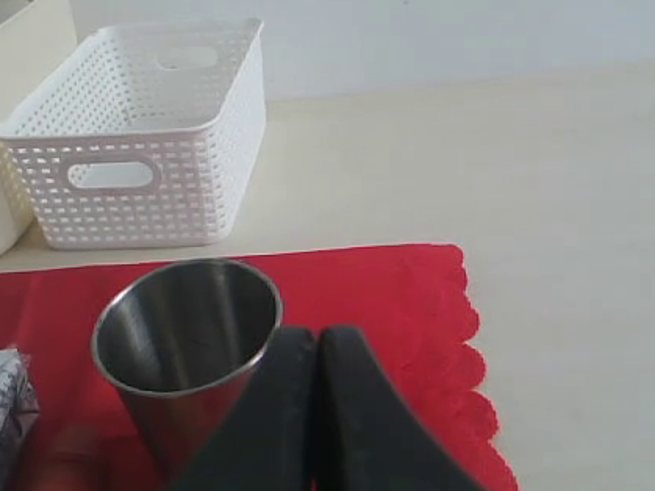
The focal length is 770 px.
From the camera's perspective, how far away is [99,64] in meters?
0.623

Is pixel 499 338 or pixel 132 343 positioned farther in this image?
pixel 499 338

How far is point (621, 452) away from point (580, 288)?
113mm

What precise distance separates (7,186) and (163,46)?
200 mm

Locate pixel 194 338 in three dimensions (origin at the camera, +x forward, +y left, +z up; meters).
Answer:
(0.363, 0.062, -0.043)

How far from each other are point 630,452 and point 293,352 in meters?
0.289

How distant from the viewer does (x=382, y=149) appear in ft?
1.954

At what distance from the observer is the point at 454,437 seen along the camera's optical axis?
0.360 metres

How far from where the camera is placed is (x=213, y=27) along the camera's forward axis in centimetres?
62.3

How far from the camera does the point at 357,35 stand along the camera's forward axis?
2.168 ft

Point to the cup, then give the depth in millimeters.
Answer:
[188, 347], 365 millimeters

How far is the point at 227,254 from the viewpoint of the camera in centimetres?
49.5

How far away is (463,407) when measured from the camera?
0.373 meters

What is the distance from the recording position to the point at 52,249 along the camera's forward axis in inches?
20.35

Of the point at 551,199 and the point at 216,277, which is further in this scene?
the point at 551,199

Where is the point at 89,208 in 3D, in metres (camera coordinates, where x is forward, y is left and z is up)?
(0.488, 0.151, 0.023)

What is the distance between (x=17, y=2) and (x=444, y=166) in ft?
1.253

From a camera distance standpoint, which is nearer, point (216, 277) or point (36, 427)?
point (216, 277)
